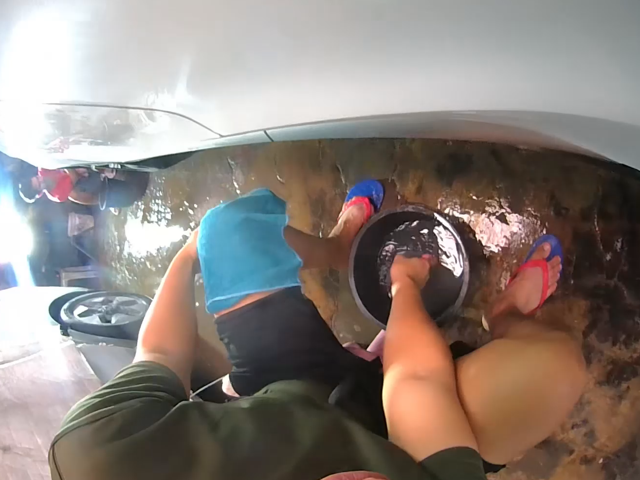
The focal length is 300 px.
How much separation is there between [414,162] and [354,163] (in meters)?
0.197

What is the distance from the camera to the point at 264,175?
1.116m

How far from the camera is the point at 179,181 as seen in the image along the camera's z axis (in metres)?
1.502

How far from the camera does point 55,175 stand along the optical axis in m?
1.495

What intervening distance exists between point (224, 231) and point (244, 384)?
0.938 ft

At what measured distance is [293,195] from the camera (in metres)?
1.039

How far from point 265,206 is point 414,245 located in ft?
1.205

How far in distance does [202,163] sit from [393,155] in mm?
956

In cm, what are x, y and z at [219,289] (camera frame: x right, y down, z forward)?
(-17.2, 8.6, 49.0)

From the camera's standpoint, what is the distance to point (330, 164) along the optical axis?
3.141 ft

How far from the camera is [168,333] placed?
1.293ft

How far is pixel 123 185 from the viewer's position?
178.3cm

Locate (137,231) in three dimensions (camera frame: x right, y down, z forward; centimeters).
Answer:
(-126.2, -6.1, 181.5)

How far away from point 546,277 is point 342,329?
24.66 inches

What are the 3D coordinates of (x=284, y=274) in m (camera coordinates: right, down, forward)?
(-0.062, 0.062, 0.526)

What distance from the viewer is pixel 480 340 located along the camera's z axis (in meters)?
0.683

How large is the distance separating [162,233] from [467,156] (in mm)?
1591

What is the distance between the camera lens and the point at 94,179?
1.731 m
